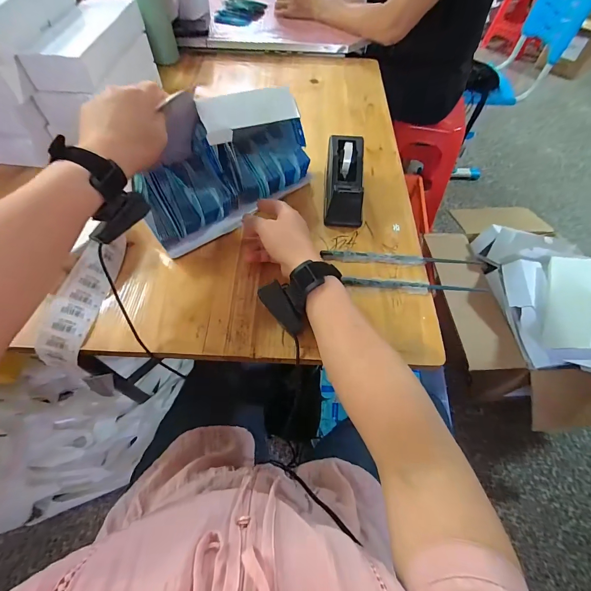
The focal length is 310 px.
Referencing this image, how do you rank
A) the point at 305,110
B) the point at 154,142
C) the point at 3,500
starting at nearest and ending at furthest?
the point at 154,142 → the point at 305,110 → the point at 3,500

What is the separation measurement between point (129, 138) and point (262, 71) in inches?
24.69

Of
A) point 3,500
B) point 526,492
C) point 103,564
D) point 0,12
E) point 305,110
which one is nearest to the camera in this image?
point 103,564

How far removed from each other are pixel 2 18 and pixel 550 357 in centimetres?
122.2

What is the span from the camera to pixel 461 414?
1.04m

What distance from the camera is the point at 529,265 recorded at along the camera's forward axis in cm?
84.1

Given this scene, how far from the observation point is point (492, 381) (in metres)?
1.00

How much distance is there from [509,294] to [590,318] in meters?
0.18

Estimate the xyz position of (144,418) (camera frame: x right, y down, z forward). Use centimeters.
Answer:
(-48.5, 39.8, 100.1)

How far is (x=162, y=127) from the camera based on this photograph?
1.155ft

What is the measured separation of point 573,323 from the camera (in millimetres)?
706

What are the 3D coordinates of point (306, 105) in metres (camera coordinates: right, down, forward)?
(0.024, -0.425, 0.696)

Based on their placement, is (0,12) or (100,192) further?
(0,12)

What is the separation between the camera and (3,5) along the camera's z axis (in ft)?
1.49

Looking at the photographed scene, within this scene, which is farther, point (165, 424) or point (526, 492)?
point (526, 492)

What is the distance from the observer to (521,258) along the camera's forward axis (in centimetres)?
85.8

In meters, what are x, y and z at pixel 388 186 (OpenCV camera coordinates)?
(0.166, -0.194, 0.554)

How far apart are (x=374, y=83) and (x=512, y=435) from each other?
3.625 ft

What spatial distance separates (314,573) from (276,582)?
0.03m

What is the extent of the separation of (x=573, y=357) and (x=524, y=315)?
13.5 centimetres

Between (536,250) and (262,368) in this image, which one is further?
(536,250)

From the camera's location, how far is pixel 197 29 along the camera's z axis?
865 millimetres

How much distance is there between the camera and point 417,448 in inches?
10.84
